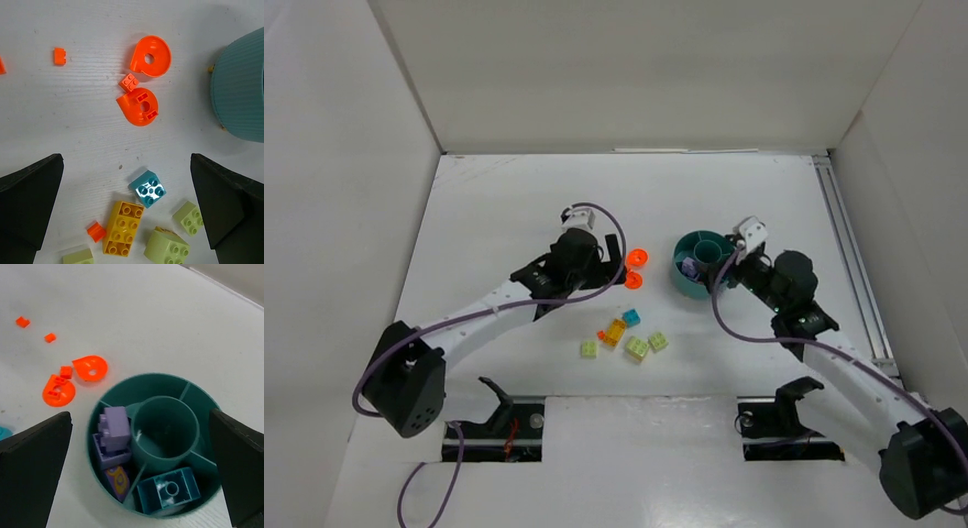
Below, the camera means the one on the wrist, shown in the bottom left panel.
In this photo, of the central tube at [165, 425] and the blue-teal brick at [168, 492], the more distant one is the central tube.
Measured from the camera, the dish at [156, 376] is 28.3 cm away.
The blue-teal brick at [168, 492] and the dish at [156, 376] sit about 12.8 cm from each other.
